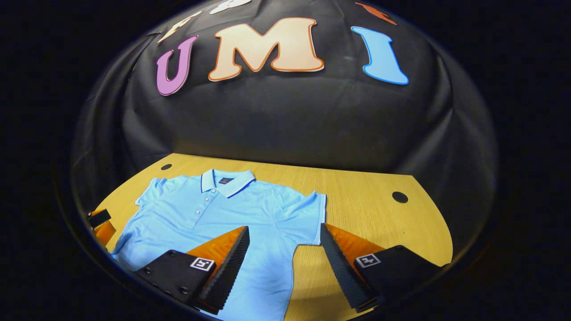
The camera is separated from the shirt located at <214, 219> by 247 millimetres.
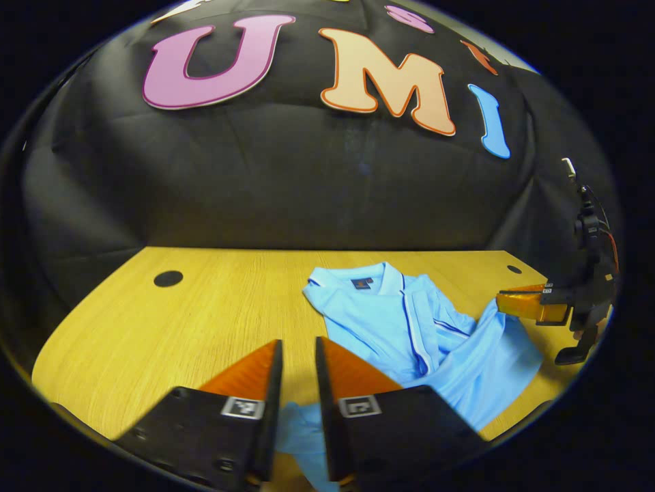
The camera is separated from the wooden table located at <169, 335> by 182 millimetres.
